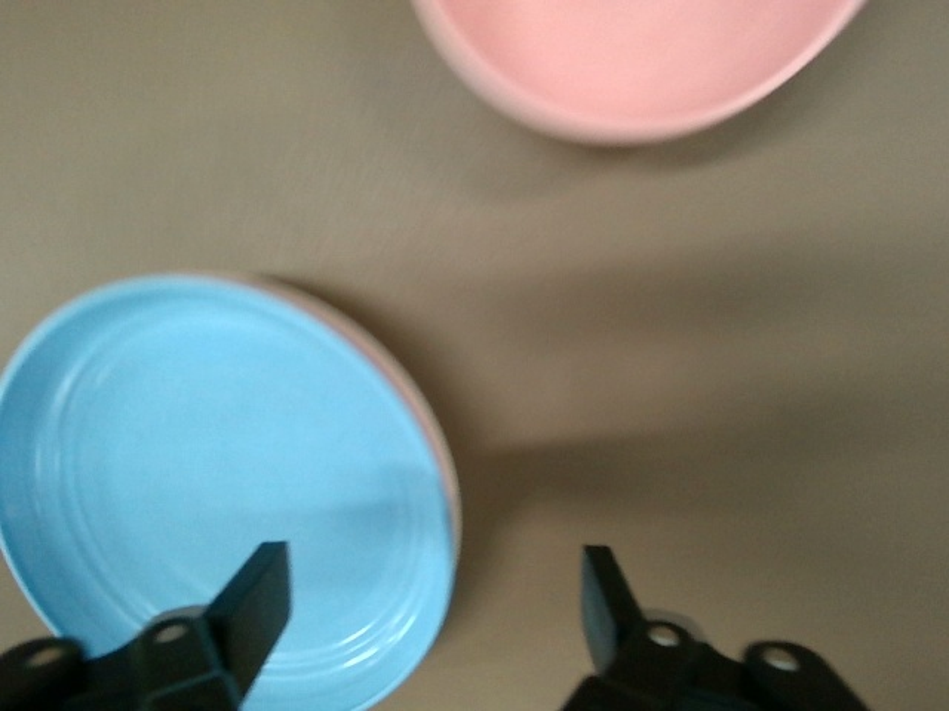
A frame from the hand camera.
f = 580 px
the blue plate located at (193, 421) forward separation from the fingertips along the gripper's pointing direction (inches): 3.5
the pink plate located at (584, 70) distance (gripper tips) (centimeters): 17.1
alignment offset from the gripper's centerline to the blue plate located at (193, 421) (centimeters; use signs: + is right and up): (-11.3, 2.2)
